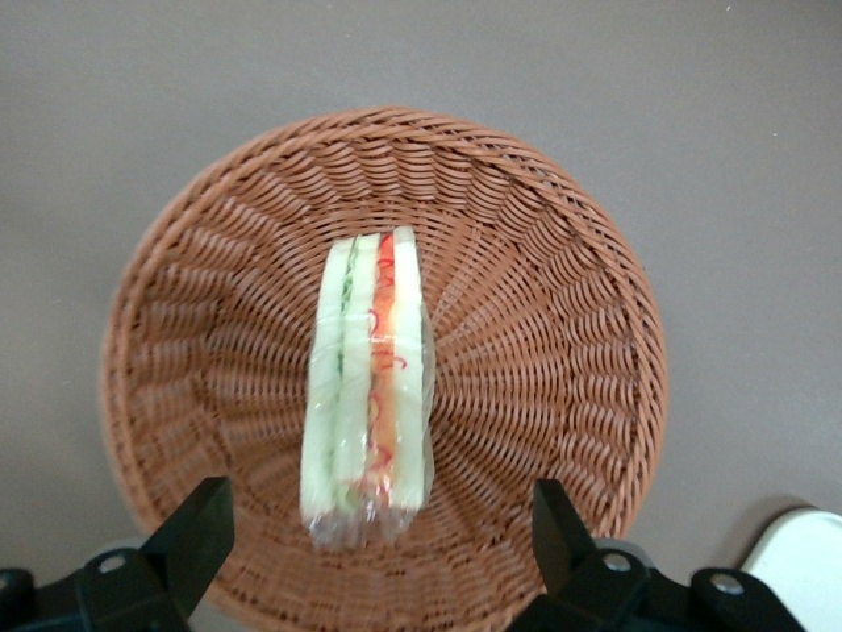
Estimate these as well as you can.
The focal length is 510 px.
> Which way should the camera pan to push the basket at pixel (553, 303) further from the centre of the view, left or right? Answer in JSON.
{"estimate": "left"}
> In a 1x2 grid whose cells are indexed by decreasing x, which cell contains the basket at pixel (553, 303), column 0 or column 1? Answer in JSON.
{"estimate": "column 0"}
